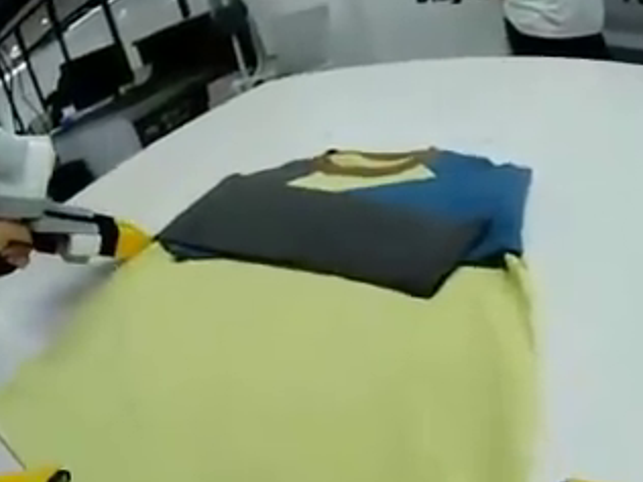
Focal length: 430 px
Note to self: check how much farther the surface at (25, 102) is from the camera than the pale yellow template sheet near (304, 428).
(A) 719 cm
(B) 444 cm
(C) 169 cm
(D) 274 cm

B

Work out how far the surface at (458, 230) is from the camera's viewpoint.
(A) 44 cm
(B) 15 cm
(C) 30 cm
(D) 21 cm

C

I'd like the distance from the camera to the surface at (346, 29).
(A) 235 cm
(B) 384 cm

A

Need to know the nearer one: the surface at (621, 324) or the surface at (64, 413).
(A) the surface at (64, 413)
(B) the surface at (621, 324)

B

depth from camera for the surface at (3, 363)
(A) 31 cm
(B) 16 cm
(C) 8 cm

A

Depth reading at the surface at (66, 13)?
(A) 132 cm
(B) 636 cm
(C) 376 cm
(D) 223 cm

C

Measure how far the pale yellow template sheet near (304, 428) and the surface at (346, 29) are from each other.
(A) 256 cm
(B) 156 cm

A

